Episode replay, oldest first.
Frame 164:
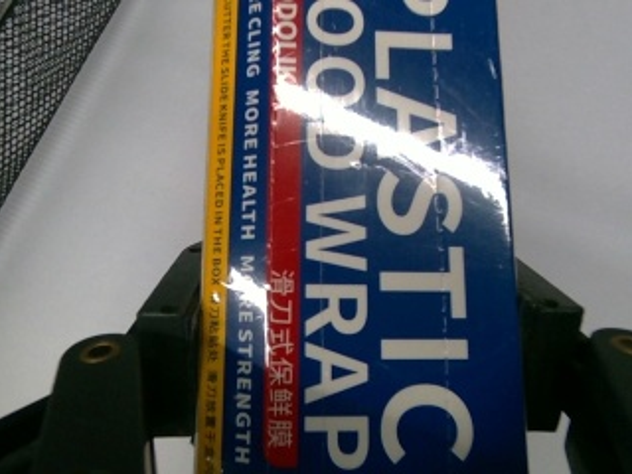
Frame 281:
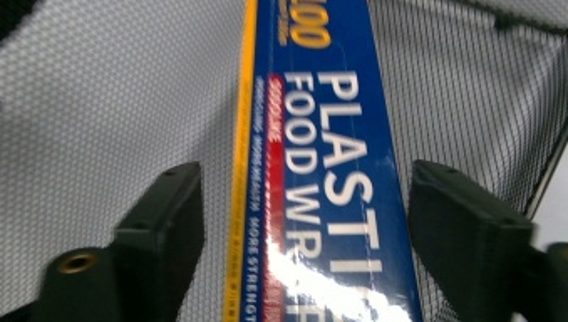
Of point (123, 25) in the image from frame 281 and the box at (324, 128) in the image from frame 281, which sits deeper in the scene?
The farther one is point (123, 25) in the image from frame 281.

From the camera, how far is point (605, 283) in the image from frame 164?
Roughly 193 millimeters.

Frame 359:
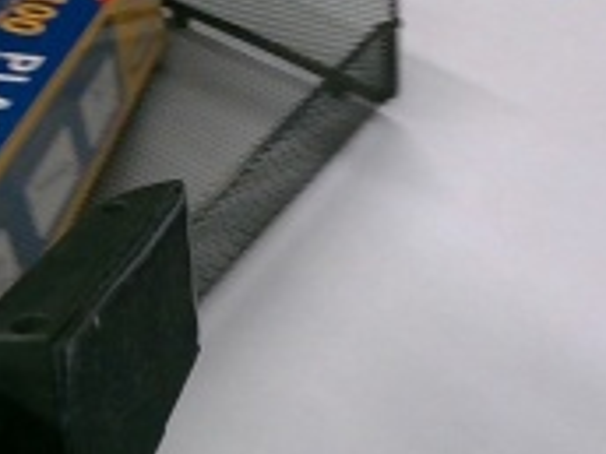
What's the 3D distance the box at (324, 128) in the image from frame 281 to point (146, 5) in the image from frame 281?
Around 222 millimeters.

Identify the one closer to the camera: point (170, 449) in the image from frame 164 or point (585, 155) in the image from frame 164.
Point (170, 449) in the image from frame 164.

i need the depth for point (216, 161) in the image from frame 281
Somewhere near 227 millimeters.

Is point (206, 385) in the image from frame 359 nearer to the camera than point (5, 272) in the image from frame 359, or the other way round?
Point (5, 272) in the image from frame 359 is the nearer one.

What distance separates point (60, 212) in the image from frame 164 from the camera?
Point (60, 212) in the image from frame 164 sits about 206 millimeters away.

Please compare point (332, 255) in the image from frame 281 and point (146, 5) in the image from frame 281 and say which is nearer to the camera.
Point (332, 255) in the image from frame 281, it seems.

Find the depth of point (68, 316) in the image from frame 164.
Roughly 194 millimeters from the viewpoint.

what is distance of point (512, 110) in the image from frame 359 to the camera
357 millimeters, roughly.

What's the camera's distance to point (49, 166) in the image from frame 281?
246 millimeters.

